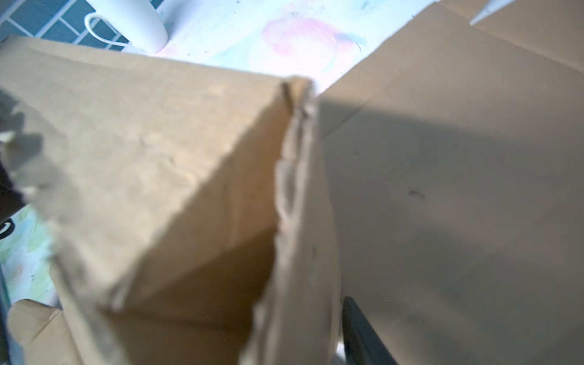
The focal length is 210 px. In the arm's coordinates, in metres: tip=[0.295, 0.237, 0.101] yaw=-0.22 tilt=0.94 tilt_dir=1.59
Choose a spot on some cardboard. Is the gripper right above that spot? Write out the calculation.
Cardboard: at (453, 127)
Going straight down, the gripper lands at: (327, 302)
Offset right in the image ≈ 0.125 m
Offset up in the image ≈ 0.134 m
Image right, in the arm's axes = (cos(yaw), sin(yaw)) = (cos(-0.22), sin(-0.22)) = (0.976, -0.218)
Image up, in the arm's axes = (-sin(yaw), cos(yaw)) = (0.218, 0.976)
Move = offset right * image right + offset up * image up = 0.125 * (0.976, -0.218) + 0.134 * (0.218, 0.976) = (0.151, 0.104) m
New position = tip + move = (0.295, 0.237) + (0.151, 0.104) = (0.446, 0.341) m
Length of the move = sqrt(0.151^2 + 0.104^2) = 0.183 m
Lined up (within 0.02 m)? 0.183 >= 0.02, so no
